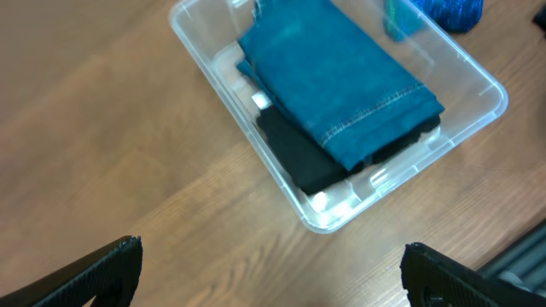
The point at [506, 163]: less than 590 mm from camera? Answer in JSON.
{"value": true}
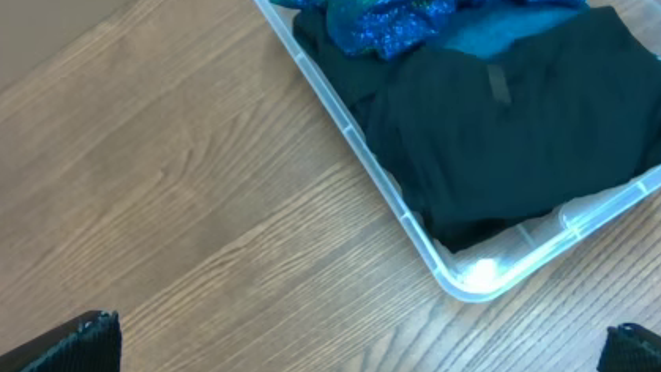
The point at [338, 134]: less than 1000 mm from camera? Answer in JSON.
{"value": true}
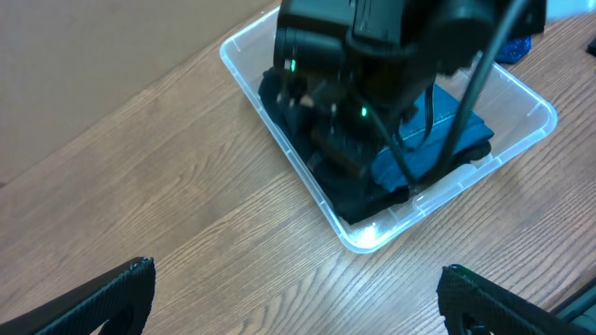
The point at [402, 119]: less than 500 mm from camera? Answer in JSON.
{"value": true}
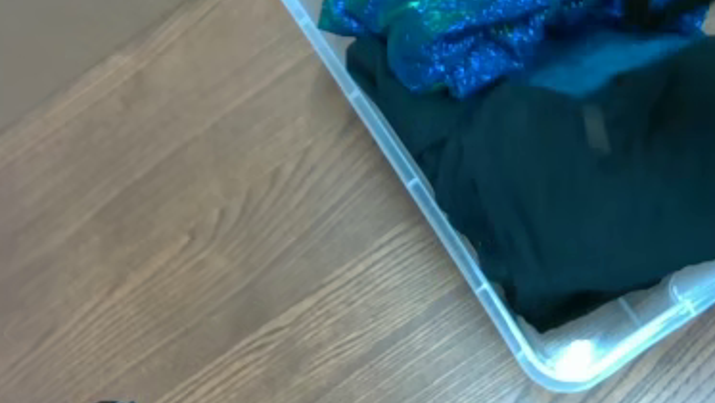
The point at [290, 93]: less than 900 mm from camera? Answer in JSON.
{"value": true}
